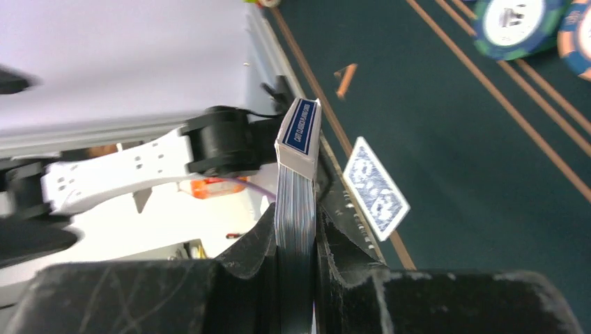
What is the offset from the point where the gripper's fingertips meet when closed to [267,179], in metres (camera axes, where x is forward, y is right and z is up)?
(0.449, -0.063, 0.010)

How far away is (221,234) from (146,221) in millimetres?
586

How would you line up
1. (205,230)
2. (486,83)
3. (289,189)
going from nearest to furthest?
1. (289,189)
2. (486,83)
3. (205,230)

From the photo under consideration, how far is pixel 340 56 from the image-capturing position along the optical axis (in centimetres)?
30.8

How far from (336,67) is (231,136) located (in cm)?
14.7

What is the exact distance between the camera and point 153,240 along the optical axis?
2302 millimetres

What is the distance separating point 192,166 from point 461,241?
293 millimetres

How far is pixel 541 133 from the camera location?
14.9 centimetres

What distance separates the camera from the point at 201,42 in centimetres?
58.7

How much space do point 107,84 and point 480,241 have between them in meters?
0.671

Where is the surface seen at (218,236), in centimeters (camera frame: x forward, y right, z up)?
(250.3, -68.4, -54.0)

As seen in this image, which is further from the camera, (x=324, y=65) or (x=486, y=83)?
(x=324, y=65)

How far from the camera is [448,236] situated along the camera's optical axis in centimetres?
21.8

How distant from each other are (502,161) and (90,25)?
0.609 meters

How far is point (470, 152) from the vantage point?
0.188 meters

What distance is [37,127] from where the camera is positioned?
0.610 m

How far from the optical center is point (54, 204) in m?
0.375

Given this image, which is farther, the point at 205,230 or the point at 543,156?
the point at 205,230

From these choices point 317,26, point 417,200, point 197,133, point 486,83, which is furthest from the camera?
point 197,133

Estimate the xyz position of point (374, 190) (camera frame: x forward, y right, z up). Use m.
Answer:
(0.295, 0.072, -0.019)

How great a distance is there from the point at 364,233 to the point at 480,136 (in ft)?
0.579

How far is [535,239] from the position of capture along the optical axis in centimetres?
16.1

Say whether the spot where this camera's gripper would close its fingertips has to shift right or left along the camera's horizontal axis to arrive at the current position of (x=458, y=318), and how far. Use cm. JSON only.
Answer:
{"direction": "right", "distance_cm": 1.8}

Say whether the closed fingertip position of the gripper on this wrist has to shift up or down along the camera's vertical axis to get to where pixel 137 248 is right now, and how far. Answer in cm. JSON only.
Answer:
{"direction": "down", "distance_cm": 55.4}

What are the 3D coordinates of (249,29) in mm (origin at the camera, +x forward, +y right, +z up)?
(585, -99, 275)

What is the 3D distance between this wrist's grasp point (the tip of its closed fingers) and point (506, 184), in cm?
12.3

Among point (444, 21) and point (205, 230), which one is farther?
point (205, 230)
